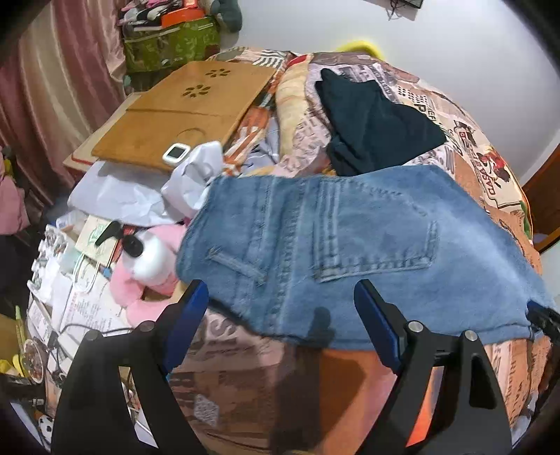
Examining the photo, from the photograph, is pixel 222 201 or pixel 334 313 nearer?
pixel 334 313

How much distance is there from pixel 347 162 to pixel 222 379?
13.61 inches

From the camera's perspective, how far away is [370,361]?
0.128 m

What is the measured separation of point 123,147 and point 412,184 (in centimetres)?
52.4

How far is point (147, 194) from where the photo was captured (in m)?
0.388

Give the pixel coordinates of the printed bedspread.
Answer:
(496, 182)

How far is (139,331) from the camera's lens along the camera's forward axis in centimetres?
6.3

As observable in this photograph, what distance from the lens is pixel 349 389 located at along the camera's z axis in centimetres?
11.6

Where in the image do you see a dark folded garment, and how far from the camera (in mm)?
(374, 129), 386 mm

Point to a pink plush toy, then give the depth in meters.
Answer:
(124, 286), 0.278 meters

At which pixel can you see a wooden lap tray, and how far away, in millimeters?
[182, 112], 403 millimeters

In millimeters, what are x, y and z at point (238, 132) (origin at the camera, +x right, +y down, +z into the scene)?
(-93, -209, 444)

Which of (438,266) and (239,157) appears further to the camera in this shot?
(239,157)

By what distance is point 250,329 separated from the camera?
0.181 metres

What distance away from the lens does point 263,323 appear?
157mm

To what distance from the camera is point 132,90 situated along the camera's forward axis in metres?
1.043

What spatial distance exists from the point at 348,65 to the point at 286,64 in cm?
25.5

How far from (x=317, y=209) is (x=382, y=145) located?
246 millimetres

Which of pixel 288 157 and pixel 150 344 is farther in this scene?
pixel 288 157

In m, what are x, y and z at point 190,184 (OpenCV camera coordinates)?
(-0.137, -0.063, 0.303)

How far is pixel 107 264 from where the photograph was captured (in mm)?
326
